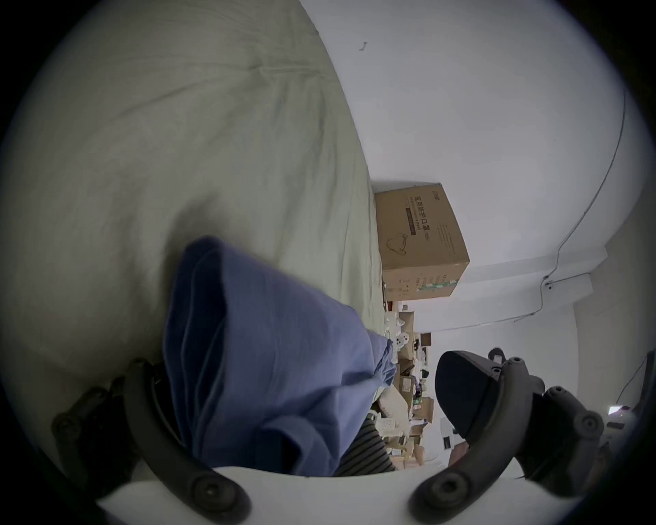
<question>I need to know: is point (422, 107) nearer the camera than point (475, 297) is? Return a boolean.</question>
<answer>True</answer>
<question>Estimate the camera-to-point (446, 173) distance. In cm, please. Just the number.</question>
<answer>104.0</answer>
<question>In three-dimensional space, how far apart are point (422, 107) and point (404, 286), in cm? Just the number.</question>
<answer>103.7</answer>
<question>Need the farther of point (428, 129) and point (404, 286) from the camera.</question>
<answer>point (404, 286)</answer>
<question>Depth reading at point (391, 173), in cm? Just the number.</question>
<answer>111.9</answer>
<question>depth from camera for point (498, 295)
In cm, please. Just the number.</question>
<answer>242.7</answer>
